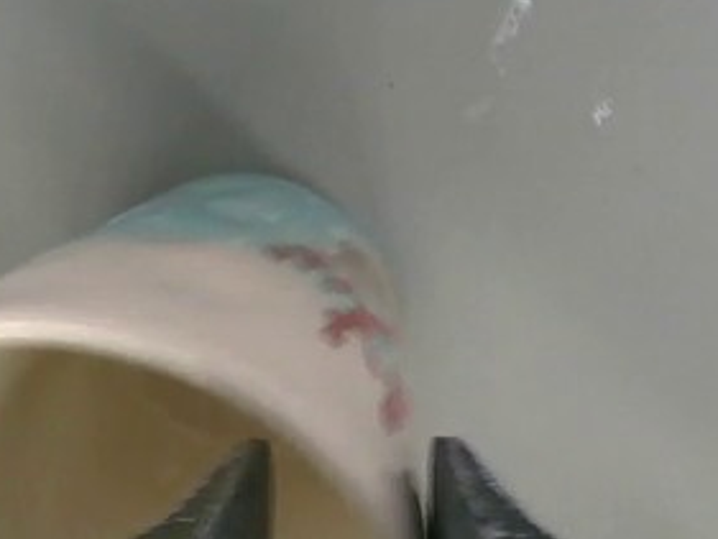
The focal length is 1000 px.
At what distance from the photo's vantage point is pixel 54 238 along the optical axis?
0.252 m

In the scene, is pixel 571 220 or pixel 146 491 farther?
pixel 571 220

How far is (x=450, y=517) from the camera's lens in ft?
0.370

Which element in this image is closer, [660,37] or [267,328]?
[267,328]

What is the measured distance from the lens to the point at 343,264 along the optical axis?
7.85 inches

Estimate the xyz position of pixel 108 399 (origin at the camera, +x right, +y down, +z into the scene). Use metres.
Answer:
(-0.054, 0.028, 0.214)

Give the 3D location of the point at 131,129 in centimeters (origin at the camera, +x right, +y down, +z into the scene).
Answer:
(-5.5, -3.4, 24.3)

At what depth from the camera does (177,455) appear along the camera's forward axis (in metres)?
0.231

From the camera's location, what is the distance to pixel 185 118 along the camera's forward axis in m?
0.242

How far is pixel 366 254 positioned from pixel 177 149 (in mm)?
54

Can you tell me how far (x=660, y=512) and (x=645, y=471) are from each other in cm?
1.3

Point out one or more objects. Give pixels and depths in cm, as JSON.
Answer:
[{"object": "cream cup", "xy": [70, 443], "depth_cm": 19.8}]

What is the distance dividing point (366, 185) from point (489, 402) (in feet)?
0.212

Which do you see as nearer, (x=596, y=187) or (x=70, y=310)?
(x=70, y=310)

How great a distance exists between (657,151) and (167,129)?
11.7 centimetres

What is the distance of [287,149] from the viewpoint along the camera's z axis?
0.796 ft

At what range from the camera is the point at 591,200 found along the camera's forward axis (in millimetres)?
242

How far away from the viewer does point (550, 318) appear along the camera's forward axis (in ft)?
0.822
